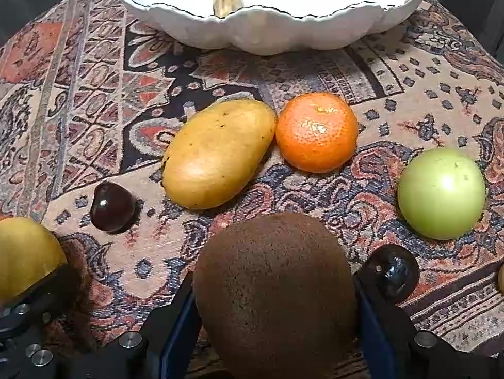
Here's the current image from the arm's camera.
Work out how far the fuzzy brown kiwi is from the camera's viewpoint.
Answer: roughly 8.6 cm
How wide is the small orange fruit seen at (316, 133) where the fingers would close on it?
Answer: roughly 4.3 cm
Length of the straight line joining the small orange fruit seen at (316, 133) and the fuzzy brown kiwi seen at (271, 279)?
Answer: roughly 9.3 cm
